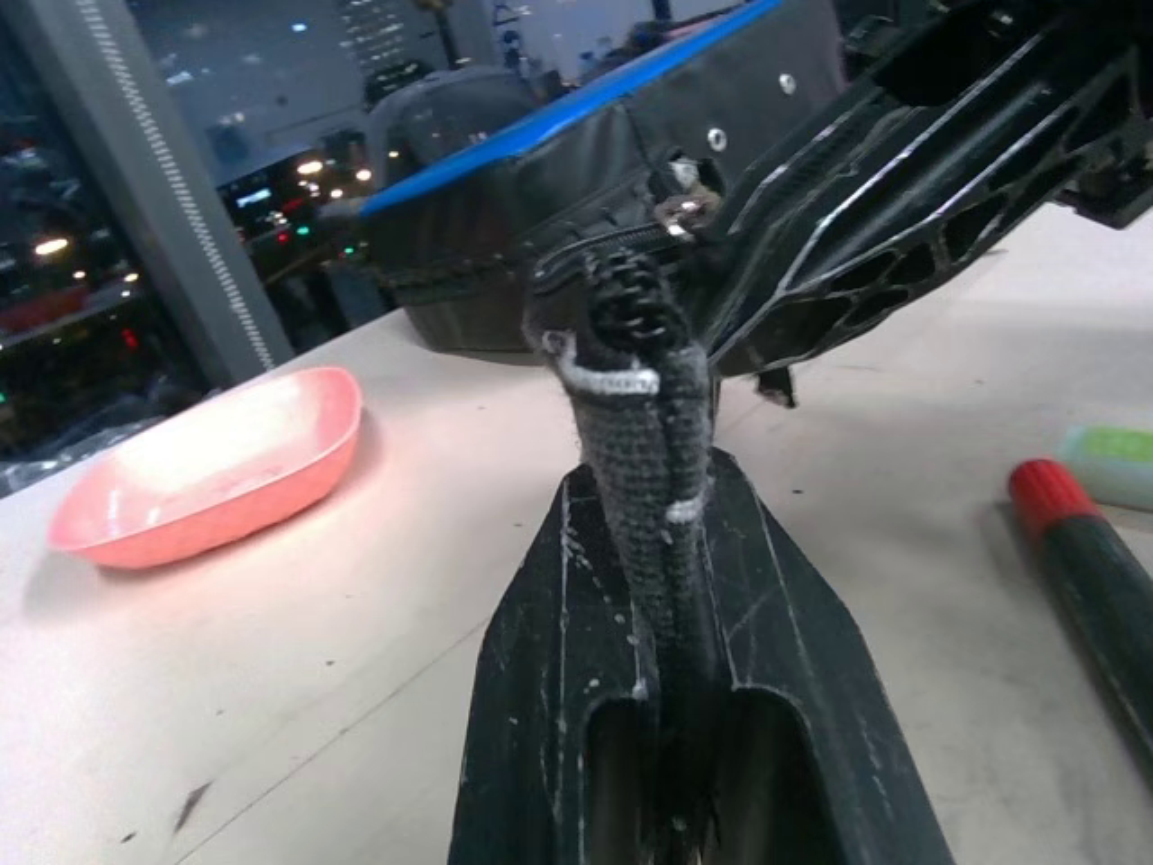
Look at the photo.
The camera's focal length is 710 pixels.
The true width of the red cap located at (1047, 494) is 0.7 inches.
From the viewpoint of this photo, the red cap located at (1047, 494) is 7.6 inches away.
